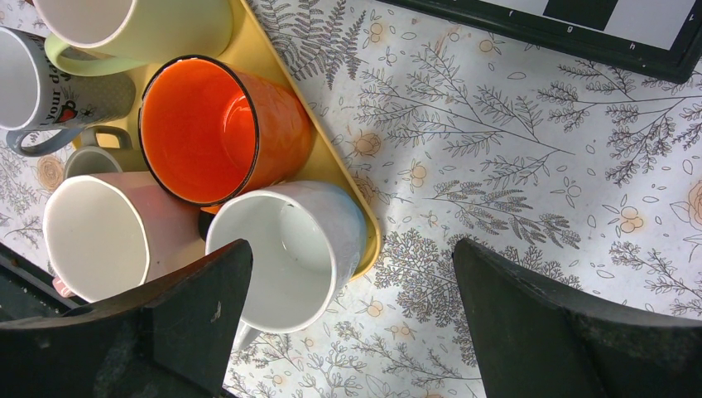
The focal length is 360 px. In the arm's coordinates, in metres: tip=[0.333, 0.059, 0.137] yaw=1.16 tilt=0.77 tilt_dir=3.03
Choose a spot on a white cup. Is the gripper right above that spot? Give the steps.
White cup: pixel (290, 236)
Spot straight below the gripper: (401, 201)
Gap right in the image: about -0.090 m
Gap up in the image: about -0.032 m
Image right, in the arm's axes = (cos(yaw), sin(yaw)) = (cos(1.16), sin(1.16)) = (0.399, 0.917)
Image up, in the arm's axes = (-sin(yaw), cos(yaw)) = (-0.917, 0.399)
Move = gap right * image right + gap up * image up = -0.090 * (0.399, 0.917) + (-0.032) * (-0.917, 0.399) = (-0.007, -0.095) m
Target = tip + move = (0.333, 0.059) + (-0.007, -0.095) = (0.326, -0.036) m
Length of the move = sqrt((-0.007)^2 + (-0.095)^2) = 0.095 m
Lined up (within 0.02 m)? 0.095 >= 0.02, so no
